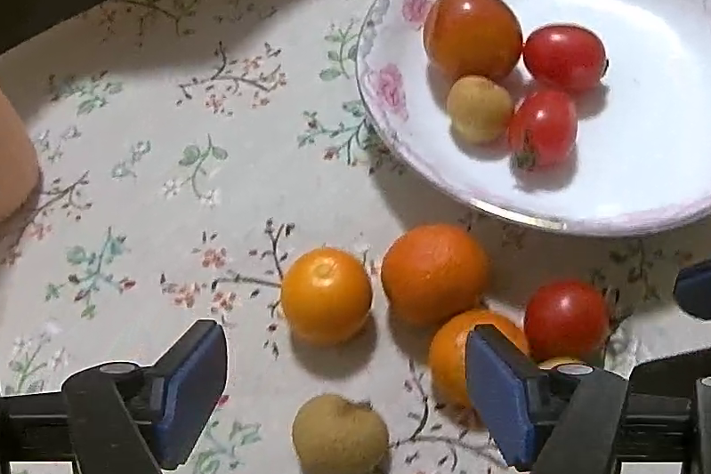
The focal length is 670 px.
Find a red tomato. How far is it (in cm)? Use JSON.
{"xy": [566, 316], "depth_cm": 20.2}
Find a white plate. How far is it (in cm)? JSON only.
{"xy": [685, 124], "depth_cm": 25.7}
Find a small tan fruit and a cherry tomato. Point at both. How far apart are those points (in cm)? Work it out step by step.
Small tan fruit: pixel (477, 108), depth ≈ 25.4 cm
Cherry tomato: pixel (561, 55), depth ≈ 25.9 cm
Difference across the image ≈ 4.3 cm
Depth difference = 25.9 - 25.4 = 0.5 cm
Distance = sqrt(difference across the image^2 + depth difference^2) = sqrt(4.3^2 + 0.5^2) = 4.3 cm
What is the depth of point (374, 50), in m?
0.277
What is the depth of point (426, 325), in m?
0.232
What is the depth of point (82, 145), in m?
0.313
